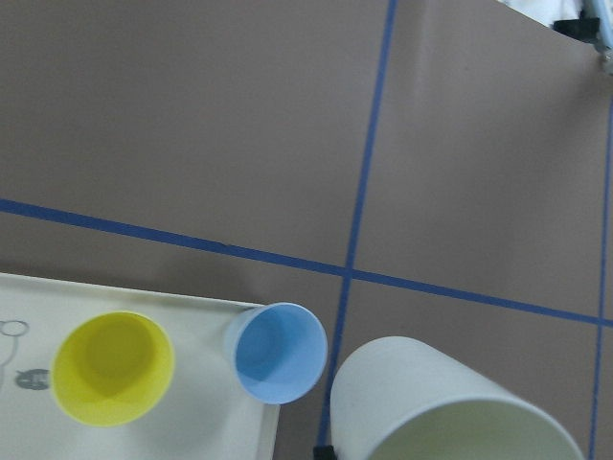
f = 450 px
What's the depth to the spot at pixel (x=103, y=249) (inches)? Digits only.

14.6

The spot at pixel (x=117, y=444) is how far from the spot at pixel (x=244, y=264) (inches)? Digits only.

7.3

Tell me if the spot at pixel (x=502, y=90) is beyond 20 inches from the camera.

yes

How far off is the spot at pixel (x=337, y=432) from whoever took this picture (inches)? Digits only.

6.5

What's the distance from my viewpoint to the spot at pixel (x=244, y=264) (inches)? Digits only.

17.1

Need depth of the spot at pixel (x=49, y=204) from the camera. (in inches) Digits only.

14.0

